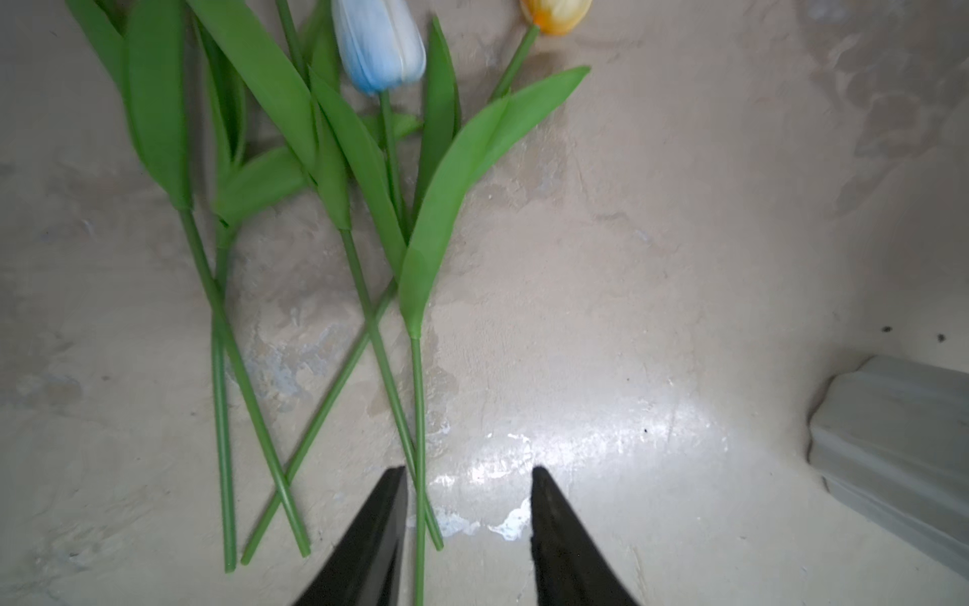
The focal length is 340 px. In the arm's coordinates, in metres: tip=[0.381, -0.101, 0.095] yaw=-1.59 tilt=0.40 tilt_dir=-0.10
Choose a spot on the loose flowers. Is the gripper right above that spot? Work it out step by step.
Loose flowers: at (361, 163)
Spot straight below the gripper: (457, 384)
Gap right in the image ≈ -0.040 m
Gap up in the image ≈ 0.098 m
Image right, in the arm's axes = (cos(yaw), sin(yaw)) = (cos(-1.59), sin(-1.59)) = (-0.019, -1.000)
Image up, in the arm's axes = (-sin(yaw), cos(yaw)) = (1.000, -0.019)
Move = gap right × image right + gap up × image up = -0.040 × (-0.019, -1.000) + 0.098 × (1.000, -0.019) = (0.099, 0.038) m
Goal = tip + move = (0.381, -0.101) + (0.099, 0.038) = (0.480, -0.063) m
Distance to move = √(0.099² + 0.038²) = 0.106 m
Lined up (within 0.02 m)? 0.106 ≥ 0.02, so no
